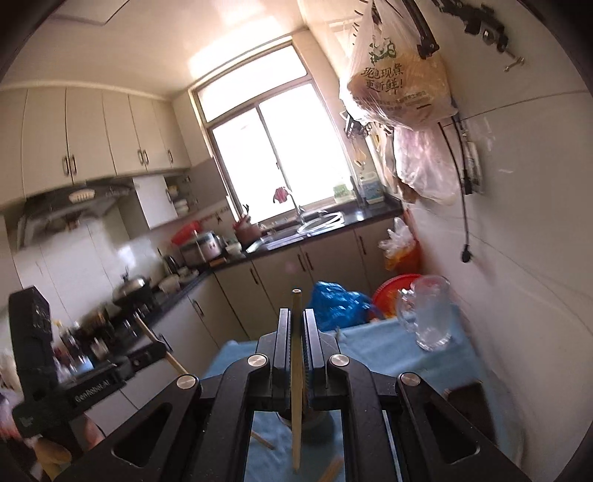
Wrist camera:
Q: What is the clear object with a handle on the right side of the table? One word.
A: Pitcher
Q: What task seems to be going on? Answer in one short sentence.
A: The gripper seems to be handling a thin wooden stick above a dark cup.
Q: need distance the dark cup @ (307, 419) to the surface at (209, 327)
(in metres) Format: JSON
A: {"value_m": 1.37}
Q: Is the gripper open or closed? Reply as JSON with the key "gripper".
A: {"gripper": "closed"}
Q: Estimate depth: the dark cup @ (307, 419). (in metres) Format: JSON
A: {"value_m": 0.28}
